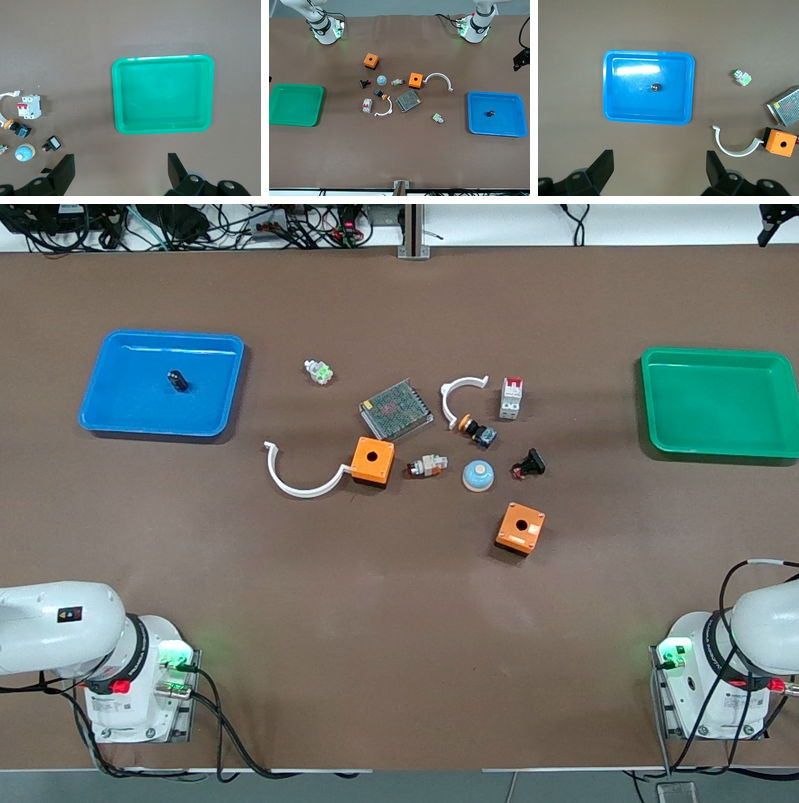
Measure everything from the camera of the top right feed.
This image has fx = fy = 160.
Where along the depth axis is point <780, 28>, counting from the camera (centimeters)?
55.7
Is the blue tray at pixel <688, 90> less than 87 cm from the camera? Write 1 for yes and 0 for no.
1
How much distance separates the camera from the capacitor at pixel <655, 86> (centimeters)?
56.3
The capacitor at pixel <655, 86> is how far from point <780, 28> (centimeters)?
49.0
